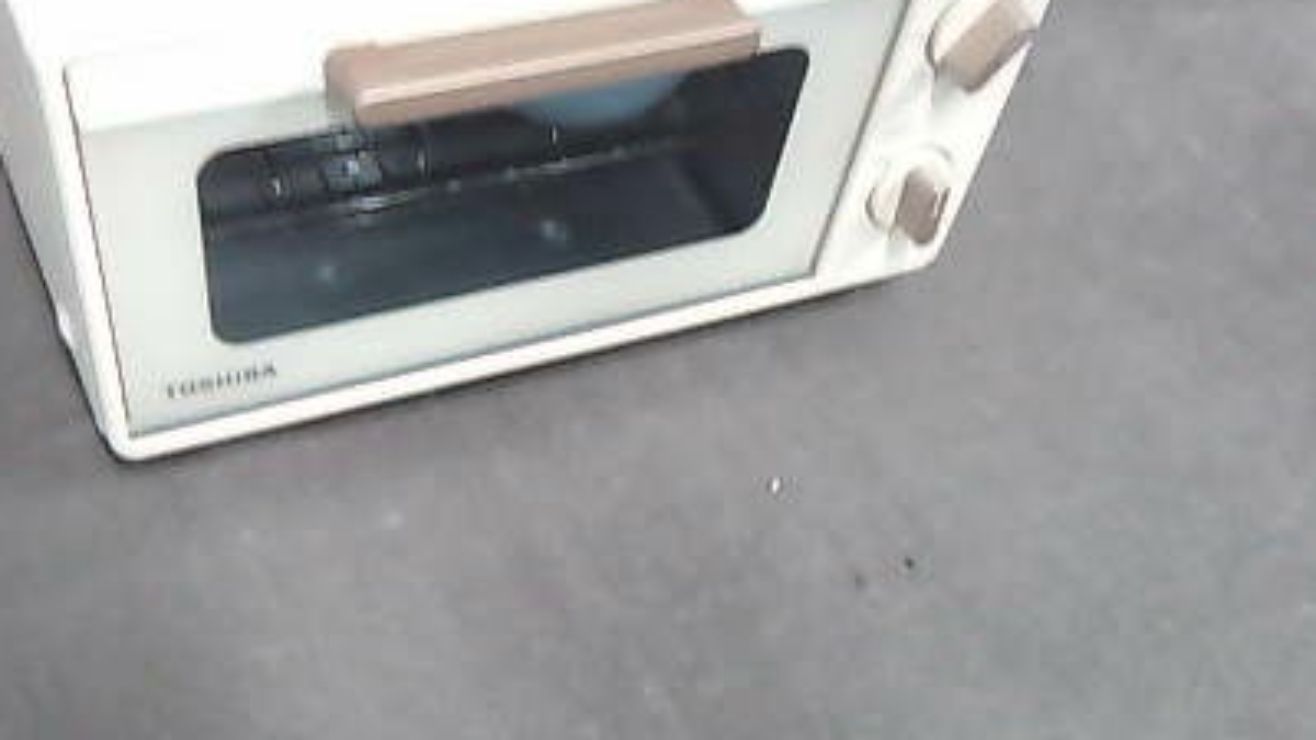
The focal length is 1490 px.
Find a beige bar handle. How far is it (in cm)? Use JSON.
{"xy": [386, 87], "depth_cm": 42.6}
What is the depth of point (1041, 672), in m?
0.57
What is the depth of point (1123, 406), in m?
0.65
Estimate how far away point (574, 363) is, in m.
0.63
